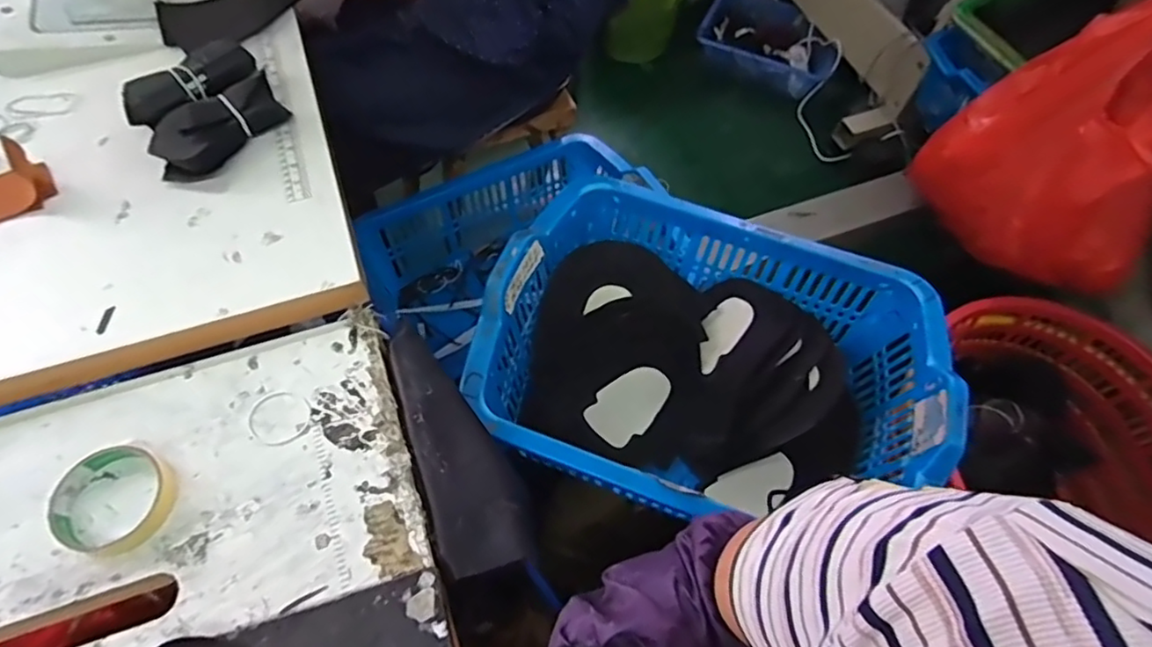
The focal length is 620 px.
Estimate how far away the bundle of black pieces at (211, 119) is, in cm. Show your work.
Edges: (150, 154), (267, 80)
Real span ≈ 14.3 cm
Apparent span = sqrt((267 - 150)^2 + (154 - 80)^2) = 138 px
Depth = focal length * real span / apparent span = 620 * 14.3 / 138 = 64.2 cm
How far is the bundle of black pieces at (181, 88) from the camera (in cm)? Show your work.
Edges: (125, 112), (251, 54)
Real span ≈ 15.0 cm
Apparent span = sqrt((251 - 125)^2 + (112 - 54)^2) = 139 px
Depth = focal length * real span / apparent span = 620 * 15.0 / 139 = 66.9 cm
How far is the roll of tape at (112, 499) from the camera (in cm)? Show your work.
Edges: (49, 499), (175, 499)
Real span ≈ 10.1 cm
Apparent span = 175 - 49 = 126 px
Depth = focal length * real span / apparent span = 620 * 10.1 / 126 = 49.7 cm
